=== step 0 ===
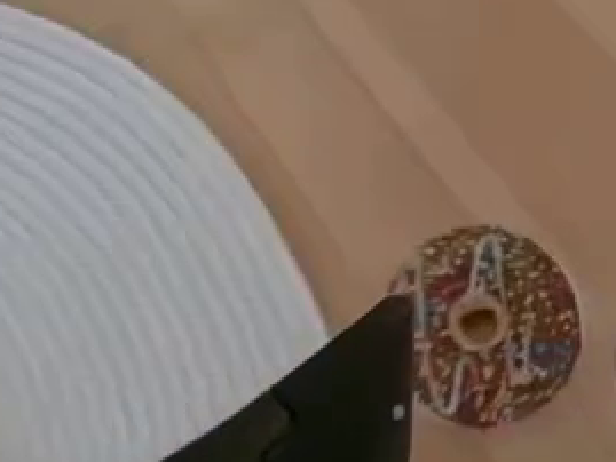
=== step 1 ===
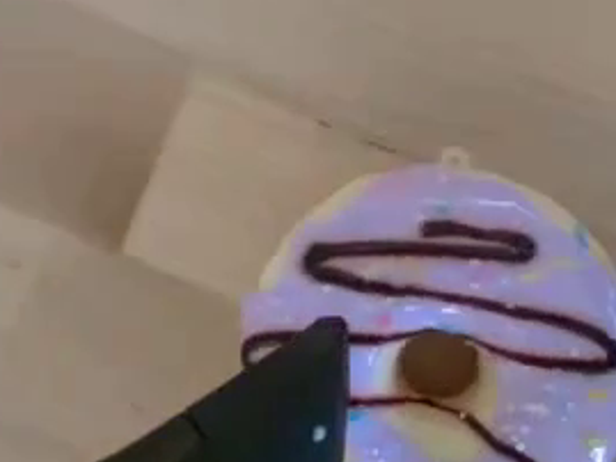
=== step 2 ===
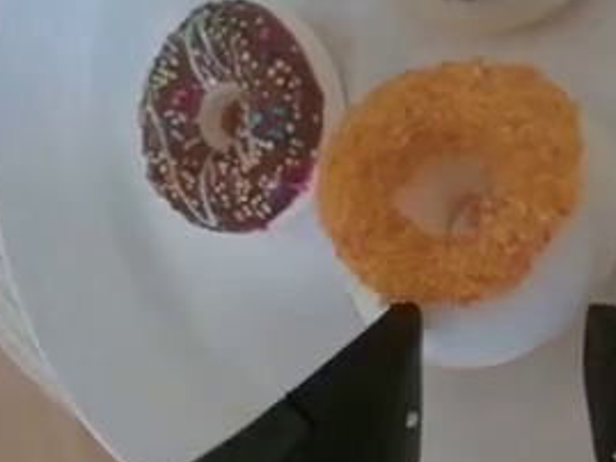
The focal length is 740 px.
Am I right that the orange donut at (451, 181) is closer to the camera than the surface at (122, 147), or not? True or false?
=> true
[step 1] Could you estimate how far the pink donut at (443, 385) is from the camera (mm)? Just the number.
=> 149
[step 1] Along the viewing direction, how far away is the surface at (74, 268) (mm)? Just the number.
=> 189
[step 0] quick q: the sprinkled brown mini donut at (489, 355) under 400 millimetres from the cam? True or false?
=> true
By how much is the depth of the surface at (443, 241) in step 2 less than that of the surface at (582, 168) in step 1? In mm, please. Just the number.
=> 53
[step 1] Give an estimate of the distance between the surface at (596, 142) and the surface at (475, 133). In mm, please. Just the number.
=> 28
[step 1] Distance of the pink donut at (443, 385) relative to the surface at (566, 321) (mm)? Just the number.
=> 28
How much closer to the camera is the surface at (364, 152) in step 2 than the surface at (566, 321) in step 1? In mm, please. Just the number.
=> 23
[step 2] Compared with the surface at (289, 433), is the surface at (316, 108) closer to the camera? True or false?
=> false
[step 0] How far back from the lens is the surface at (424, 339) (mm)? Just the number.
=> 175
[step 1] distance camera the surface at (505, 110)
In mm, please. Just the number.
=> 168
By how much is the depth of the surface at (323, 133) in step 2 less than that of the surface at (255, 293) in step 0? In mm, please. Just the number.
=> 53
